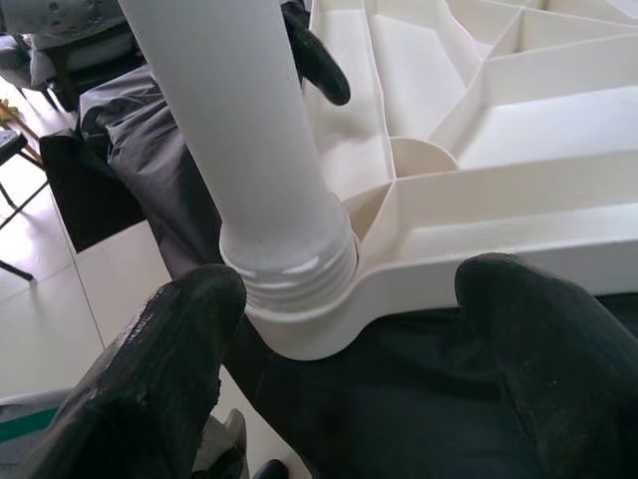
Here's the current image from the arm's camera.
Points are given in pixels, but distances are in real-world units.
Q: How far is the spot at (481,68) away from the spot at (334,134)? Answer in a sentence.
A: The distance separating the spot at (481,68) and the spot at (334,134) is roughly 0.100 meters.
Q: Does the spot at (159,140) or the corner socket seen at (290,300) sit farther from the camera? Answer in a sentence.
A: Of the spot at (159,140) and the corner socket seen at (290,300), the one sitting further away is the spot at (159,140).
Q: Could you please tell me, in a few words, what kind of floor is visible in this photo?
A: A pale tiled floor
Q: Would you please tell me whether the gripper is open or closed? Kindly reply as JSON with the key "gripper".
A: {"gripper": "open"}
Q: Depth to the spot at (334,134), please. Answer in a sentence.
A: The distance between the lens and the spot at (334,134) is 0.256 meters.
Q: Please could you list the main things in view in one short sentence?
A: I can see a white plastic piece with raised ribs, a white tube standing at its corner, dark fabric, black gripper fingers and a tiled floor.
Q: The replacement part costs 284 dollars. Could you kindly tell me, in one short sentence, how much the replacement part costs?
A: The replacement part costs 284 dollars.
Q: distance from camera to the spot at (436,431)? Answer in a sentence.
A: Measured from the camera, the spot at (436,431) is 0.143 meters away.
